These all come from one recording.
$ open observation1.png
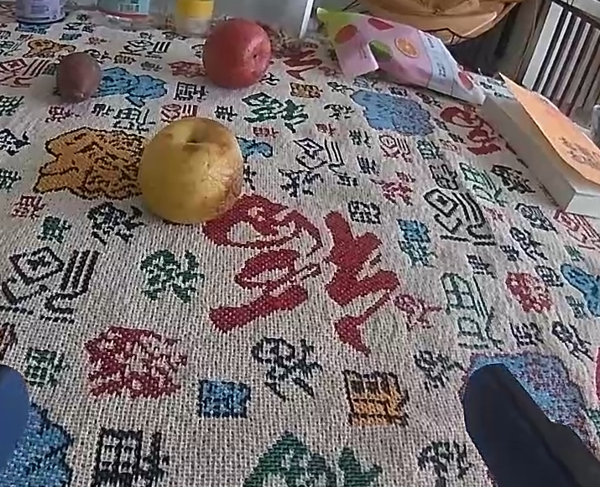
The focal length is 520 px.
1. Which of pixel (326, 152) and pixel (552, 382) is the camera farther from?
Pixel (326, 152).
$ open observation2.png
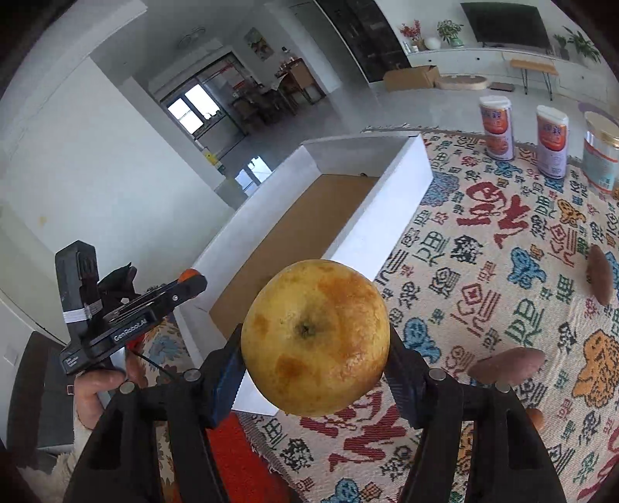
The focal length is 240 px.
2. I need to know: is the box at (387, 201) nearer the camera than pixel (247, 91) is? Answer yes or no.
Yes.
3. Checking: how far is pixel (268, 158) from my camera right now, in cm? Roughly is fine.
269 cm.
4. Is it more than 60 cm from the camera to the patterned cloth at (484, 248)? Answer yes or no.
No.
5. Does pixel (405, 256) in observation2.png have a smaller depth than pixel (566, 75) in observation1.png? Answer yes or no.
Yes.
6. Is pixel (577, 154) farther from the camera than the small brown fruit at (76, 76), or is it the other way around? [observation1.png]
Pixel (577, 154).
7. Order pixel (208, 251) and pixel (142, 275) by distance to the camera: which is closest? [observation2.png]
Pixel (208, 251).
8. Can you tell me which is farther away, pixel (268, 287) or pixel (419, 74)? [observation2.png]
Pixel (419, 74).
